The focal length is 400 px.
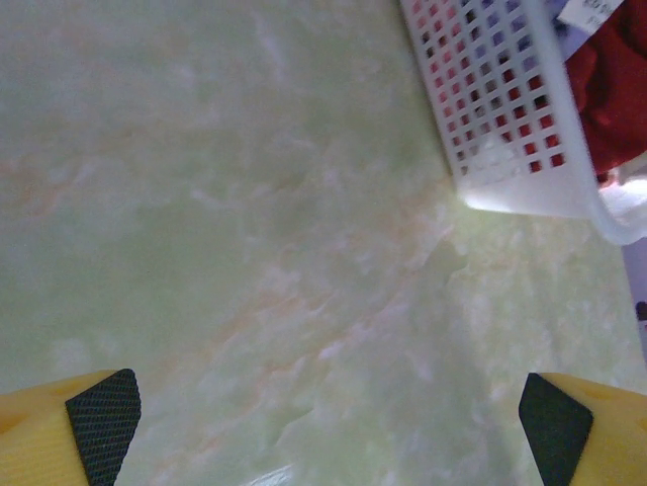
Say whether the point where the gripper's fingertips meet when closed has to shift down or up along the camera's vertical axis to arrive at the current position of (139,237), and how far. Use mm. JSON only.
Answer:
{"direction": "up", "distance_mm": 32}

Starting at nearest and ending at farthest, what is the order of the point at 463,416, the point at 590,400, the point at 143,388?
the point at 590,400, the point at 143,388, the point at 463,416

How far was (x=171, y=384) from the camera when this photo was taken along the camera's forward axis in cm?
17.8

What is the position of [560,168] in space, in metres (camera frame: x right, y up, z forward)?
(0.122, 0.038, 0.203)

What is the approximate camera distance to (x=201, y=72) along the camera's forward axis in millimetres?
205

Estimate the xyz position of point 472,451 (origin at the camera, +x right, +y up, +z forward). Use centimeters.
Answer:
(10.3, -14.4, 27.2)

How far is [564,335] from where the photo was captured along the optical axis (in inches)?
13.84

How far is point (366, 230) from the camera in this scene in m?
0.25

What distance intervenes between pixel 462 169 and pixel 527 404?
0.702 ft

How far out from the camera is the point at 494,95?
0.23 meters

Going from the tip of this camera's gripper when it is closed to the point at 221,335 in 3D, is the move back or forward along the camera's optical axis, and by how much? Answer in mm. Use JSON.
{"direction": "forward", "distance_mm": 97}

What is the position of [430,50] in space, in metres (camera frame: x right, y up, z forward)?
(0.073, 0.132, 0.271)

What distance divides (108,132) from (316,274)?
0.12 m

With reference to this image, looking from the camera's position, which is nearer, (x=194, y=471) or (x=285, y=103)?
(x=194, y=471)

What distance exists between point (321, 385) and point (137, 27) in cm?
20.4

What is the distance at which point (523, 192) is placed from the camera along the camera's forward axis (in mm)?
238

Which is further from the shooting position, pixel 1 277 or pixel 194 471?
pixel 194 471

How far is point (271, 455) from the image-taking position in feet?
0.65

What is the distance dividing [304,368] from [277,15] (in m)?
0.20

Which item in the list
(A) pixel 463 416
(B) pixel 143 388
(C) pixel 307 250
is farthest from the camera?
(A) pixel 463 416

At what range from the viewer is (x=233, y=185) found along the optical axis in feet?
0.68

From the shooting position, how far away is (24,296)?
0.505ft

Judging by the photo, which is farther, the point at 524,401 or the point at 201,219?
the point at 201,219

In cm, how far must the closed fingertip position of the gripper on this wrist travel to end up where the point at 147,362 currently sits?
11.3

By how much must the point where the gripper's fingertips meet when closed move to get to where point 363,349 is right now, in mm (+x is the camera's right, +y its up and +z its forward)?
(23, -34, 140)

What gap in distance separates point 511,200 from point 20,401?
0.848ft

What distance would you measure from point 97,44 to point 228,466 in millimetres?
205
